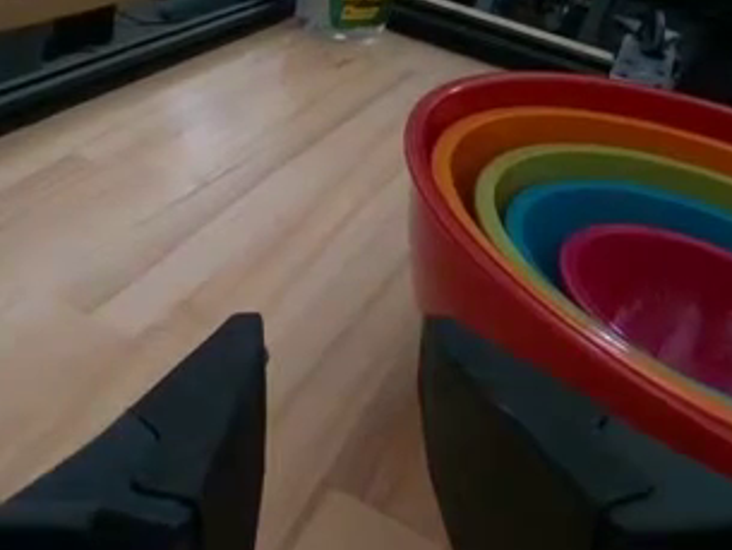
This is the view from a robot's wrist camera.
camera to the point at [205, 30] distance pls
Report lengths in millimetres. Its depth is about 577 mm.
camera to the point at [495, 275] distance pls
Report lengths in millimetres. Its depth is about 200 mm.
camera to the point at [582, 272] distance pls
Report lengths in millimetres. Its depth is about 311 mm.
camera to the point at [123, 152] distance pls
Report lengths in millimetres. Its depth is about 423 mm.
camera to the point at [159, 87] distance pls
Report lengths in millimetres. Its depth is about 504 mm.
